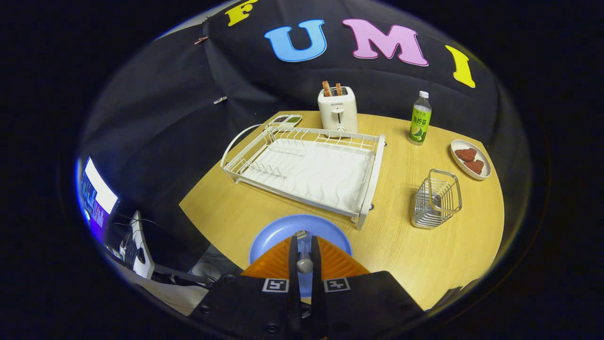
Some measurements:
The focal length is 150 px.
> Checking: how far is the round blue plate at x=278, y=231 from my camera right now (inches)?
11 in
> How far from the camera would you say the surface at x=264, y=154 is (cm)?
52 cm
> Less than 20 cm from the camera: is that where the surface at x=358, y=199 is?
no
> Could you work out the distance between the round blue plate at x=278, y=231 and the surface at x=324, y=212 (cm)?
11 cm
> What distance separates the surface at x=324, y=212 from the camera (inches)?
13 in
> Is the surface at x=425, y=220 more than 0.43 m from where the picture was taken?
no
